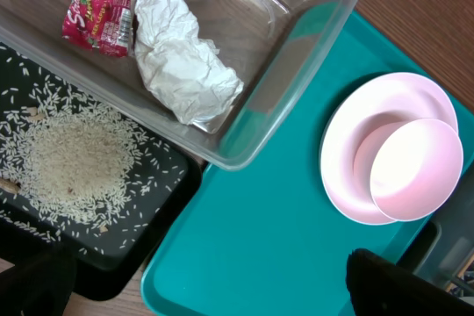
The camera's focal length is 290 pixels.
Q1. Determine the displacement, expressed in the gripper frame, that brings the fingertips to the red wrapper. (in centimetres)
A1. 10.5cm left, 7.0cm up and 21.5cm forward

Q2. Q: in the end effector's frame, how should the end effector translate to align with the tissue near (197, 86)? (in centimetres)
A2. 1.4cm left and 1.7cm up

Q3. How far to the left or right of where the gripper is pointing is the teal tray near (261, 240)? (in centimetres)
A3. 6.1cm right

Q4. how far are the fingertips from the plate near (399, 96)? (in centimetres)
A4. 34.9cm

Q5. How deep is the teal tray relative to the fingertips, in the gripper's pointing direction? (in centimetres)
A5. 20.9cm

Q6. How far ahead of the fingertips is the tissue, measured along the gripper's pointing direction? (in centimetres)
A6. 19.0cm

